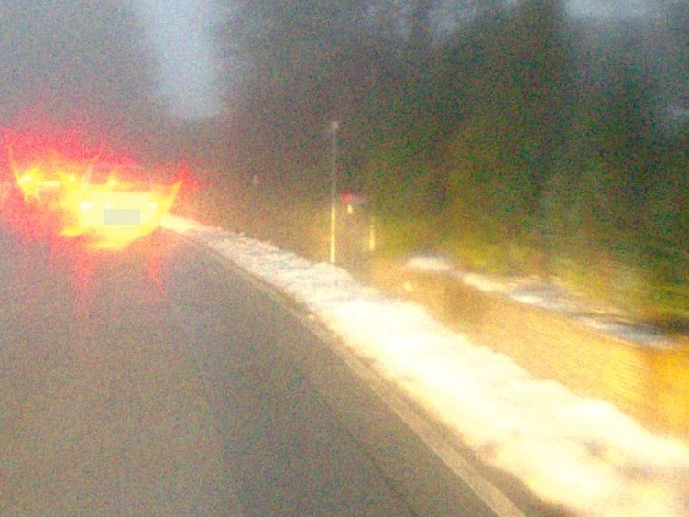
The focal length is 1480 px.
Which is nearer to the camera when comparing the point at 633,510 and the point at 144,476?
the point at 633,510

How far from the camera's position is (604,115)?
32.4ft

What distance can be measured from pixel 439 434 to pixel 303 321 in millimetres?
6066

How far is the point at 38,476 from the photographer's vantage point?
24.1 ft

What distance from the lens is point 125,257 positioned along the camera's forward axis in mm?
26676

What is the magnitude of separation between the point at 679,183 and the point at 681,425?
4.00 ft

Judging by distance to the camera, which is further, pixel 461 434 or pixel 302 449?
pixel 461 434

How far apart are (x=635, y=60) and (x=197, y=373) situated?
3.82m

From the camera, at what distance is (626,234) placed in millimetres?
9757

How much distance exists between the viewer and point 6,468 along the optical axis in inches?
295

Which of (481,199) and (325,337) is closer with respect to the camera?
(481,199)

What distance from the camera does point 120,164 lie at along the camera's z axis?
88.9ft

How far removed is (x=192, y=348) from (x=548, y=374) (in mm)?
3456

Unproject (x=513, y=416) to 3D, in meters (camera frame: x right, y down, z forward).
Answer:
(0.97, 0.86, 8.70)

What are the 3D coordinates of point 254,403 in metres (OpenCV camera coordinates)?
(-0.59, 0.89, 9.61)

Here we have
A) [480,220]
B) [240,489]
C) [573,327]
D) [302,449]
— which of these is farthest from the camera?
[480,220]

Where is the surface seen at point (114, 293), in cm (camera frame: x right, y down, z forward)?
(-275, 40, 1752)

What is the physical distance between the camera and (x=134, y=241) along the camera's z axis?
26737 mm

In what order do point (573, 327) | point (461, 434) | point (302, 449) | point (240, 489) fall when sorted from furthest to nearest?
1. point (573, 327)
2. point (461, 434)
3. point (302, 449)
4. point (240, 489)

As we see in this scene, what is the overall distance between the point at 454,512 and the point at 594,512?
618mm

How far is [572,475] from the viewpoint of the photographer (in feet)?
24.1

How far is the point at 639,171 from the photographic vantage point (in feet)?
32.2

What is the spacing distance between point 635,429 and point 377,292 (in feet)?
28.1
